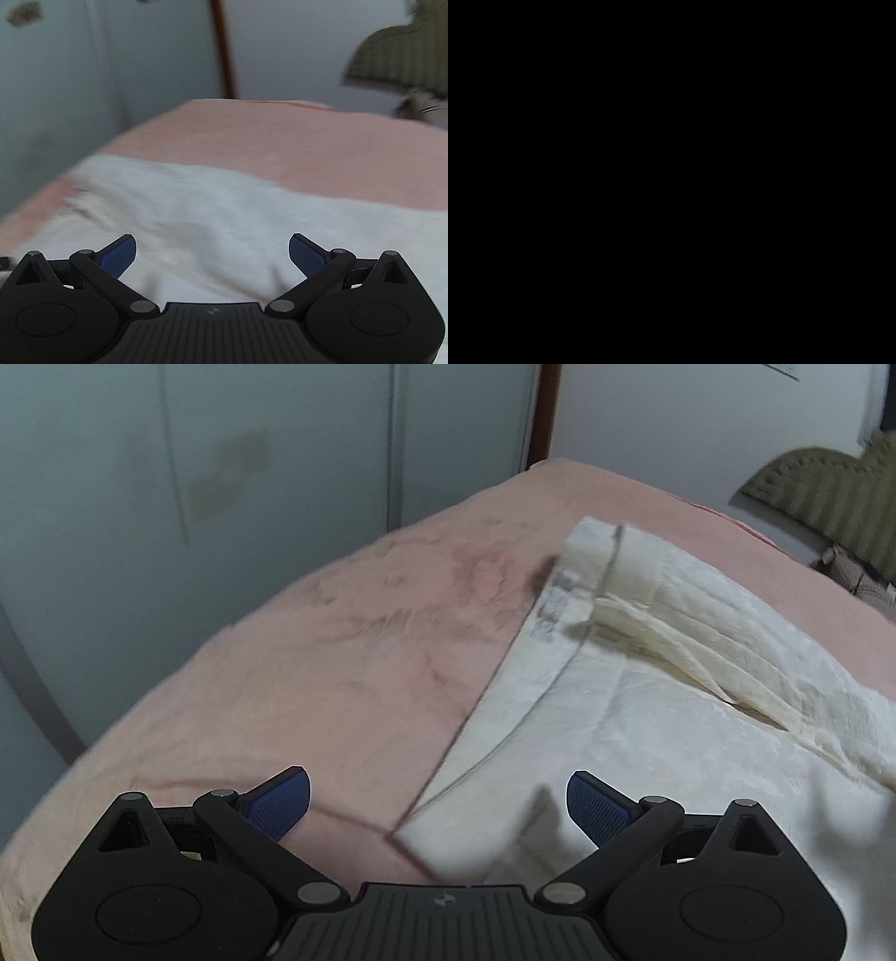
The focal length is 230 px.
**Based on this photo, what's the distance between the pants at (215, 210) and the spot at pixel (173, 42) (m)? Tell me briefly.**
About 1.229 meters, straight-line.

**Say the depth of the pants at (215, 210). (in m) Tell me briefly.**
Looks like 0.270 meters.

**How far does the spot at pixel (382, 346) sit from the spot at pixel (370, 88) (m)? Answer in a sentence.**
I'd say 1.461 meters.

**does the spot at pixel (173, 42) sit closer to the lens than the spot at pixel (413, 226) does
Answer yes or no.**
no

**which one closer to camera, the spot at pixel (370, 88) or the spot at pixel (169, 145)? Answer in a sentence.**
Pretty sure it's the spot at pixel (169, 145).

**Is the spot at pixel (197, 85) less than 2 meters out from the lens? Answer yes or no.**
yes

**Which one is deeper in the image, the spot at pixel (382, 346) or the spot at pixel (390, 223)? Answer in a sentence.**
My answer is the spot at pixel (390, 223).

